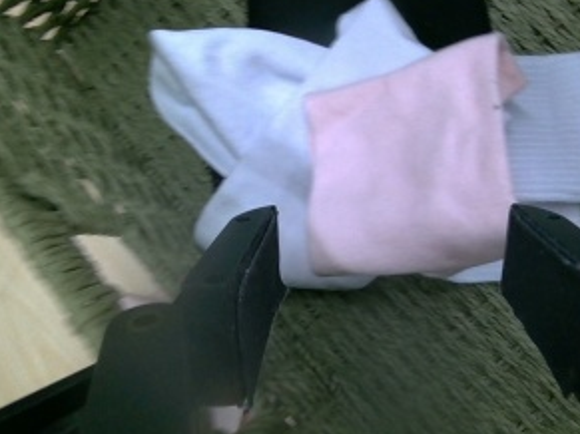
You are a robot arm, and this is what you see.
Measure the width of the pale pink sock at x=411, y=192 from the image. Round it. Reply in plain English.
Around 8 centimetres across.
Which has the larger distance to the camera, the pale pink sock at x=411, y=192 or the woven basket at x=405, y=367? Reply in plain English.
My answer is the woven basket.
